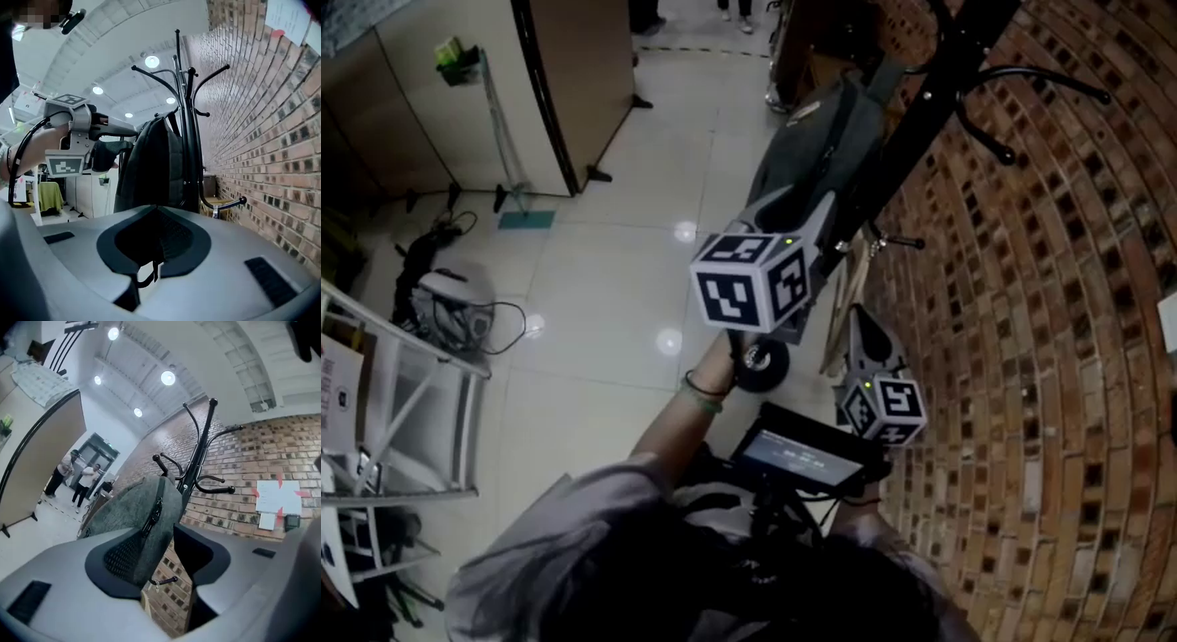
* **the surface at 239,477 camera range:** 1.9ft
* **range to the surface at 102,454:** 13.0ft
* **est. distance the surface at 209,451 to the surface at 171,431:** 5.7ft
* **est. distance the surface at 116,412 to the surface at 158,396:** 7.4ft
* **the surface at 171,431-to-surface at 116,412 depth gap:** 5.1ft
* **the surface at 209,451 or the surface at 158,396 nearer camera:** The surface at 209,451
* **direct distance the surface at 102,454–the surface at 114,463:** 2.5ft
